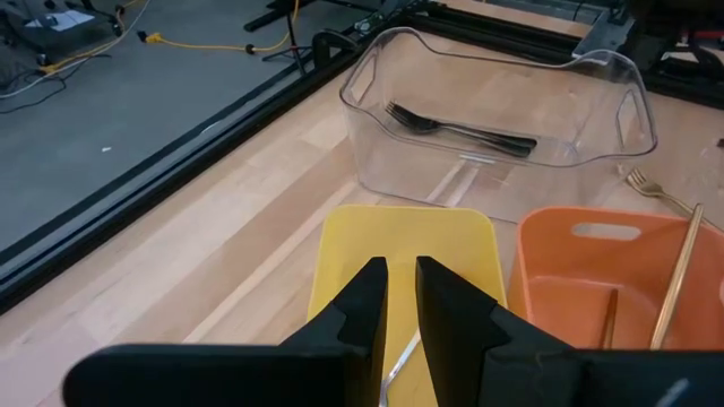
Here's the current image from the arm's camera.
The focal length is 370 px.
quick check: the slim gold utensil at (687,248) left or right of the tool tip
Right.
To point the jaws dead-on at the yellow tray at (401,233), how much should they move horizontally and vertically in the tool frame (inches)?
Right: 0.7 in and down: 2.7 in.
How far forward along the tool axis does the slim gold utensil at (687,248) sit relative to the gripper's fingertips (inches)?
4.8 in.
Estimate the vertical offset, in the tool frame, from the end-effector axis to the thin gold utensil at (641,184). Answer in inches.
Down: 2.0 in.
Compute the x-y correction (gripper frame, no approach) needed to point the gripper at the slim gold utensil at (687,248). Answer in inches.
Right: 8.1 in and down: 2.1 in.
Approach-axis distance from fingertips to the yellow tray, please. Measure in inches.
7.2 in.
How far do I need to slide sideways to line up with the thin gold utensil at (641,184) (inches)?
Right: 11.0 in.
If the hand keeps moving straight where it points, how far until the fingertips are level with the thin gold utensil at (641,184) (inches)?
10.6 in.
